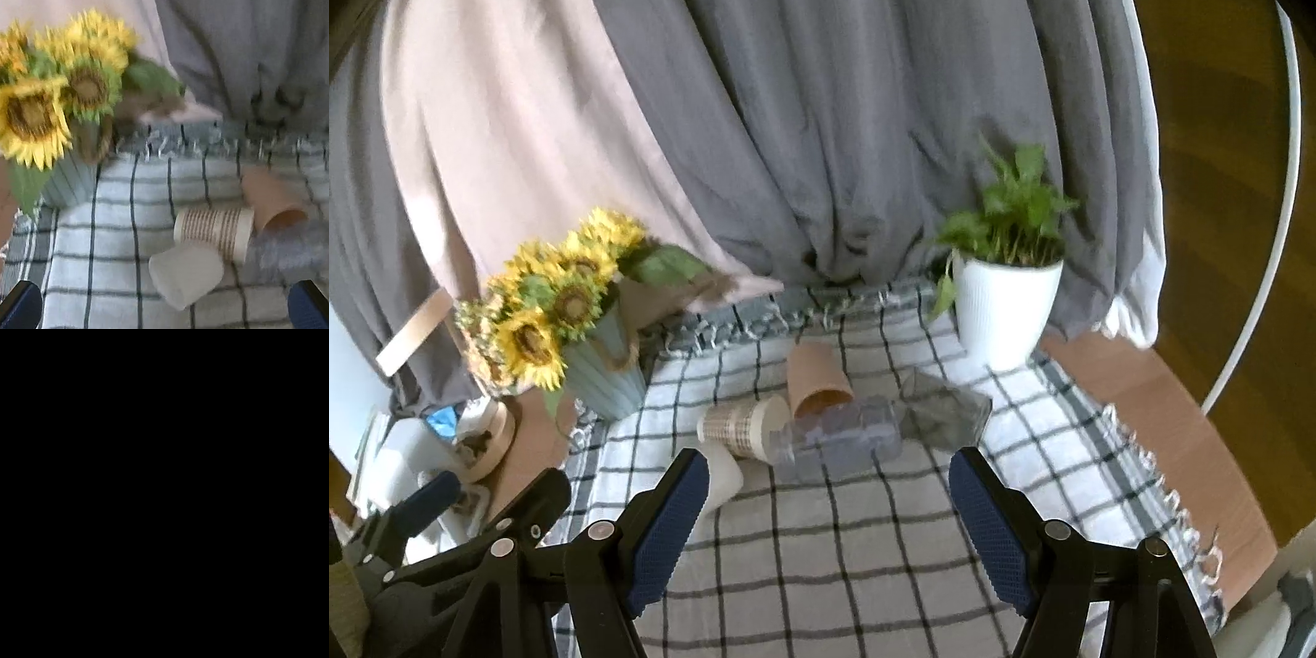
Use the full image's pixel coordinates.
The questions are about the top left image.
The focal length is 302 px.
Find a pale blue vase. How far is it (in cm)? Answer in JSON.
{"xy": [70, 180], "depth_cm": 40.9}
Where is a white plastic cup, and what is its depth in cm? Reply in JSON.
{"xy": [185, 272], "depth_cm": 32.4}
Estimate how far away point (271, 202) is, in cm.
37.2
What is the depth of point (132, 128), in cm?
53.7
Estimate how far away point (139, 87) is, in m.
0.403
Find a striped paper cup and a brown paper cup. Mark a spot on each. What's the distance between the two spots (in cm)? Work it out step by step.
Striped paper cup: pixel (215, 230), depth ≈ 35.1 cm
Brown paper cup: pixel (274, 201), depth ≈ 37.0 cm
Offset in the image plane ≈ 8.8 cm
Depth offset = 37.0 − 35.1 = 1.9 cm
Total distance = √(offset in the image plane² + depth offset²) = √(8.8² + 1.9²) = 9.0 cm
